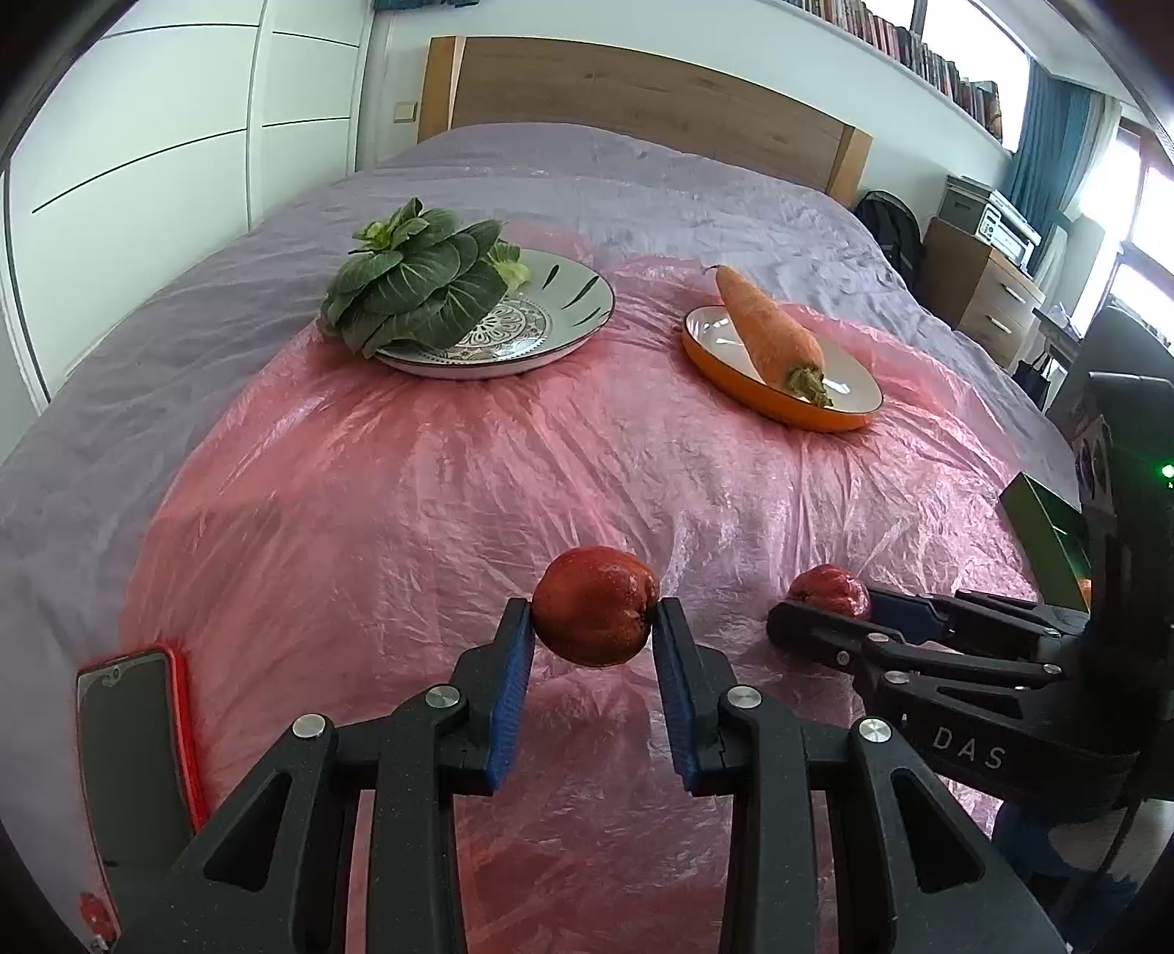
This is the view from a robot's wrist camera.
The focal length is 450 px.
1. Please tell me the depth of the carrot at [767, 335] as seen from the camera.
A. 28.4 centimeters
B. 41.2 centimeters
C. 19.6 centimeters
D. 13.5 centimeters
A
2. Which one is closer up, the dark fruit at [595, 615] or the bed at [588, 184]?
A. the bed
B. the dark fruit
B
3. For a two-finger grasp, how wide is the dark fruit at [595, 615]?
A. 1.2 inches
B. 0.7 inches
A
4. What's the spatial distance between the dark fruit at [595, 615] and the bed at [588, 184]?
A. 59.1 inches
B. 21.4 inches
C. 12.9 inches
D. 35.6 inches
D
